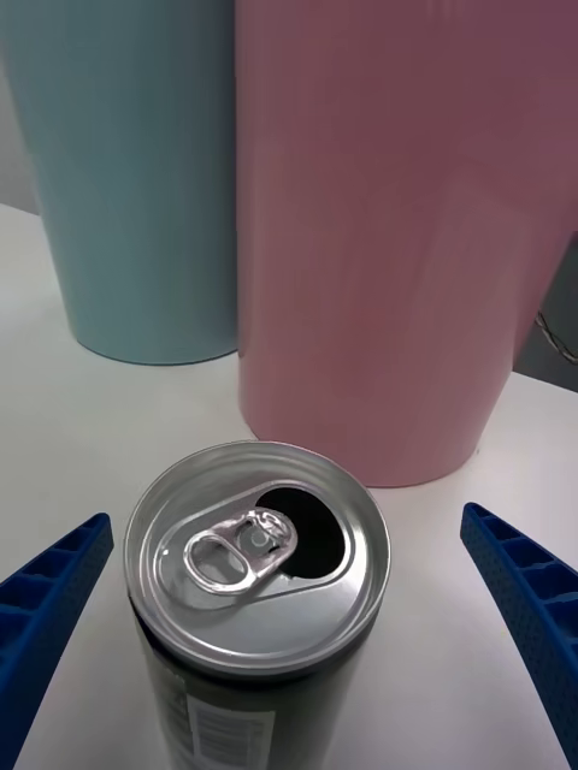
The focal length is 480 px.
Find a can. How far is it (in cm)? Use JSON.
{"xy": [257, 591], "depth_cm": 8.7}
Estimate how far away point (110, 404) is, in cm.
27.9
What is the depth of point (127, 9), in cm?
19.5
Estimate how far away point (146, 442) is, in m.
0.256
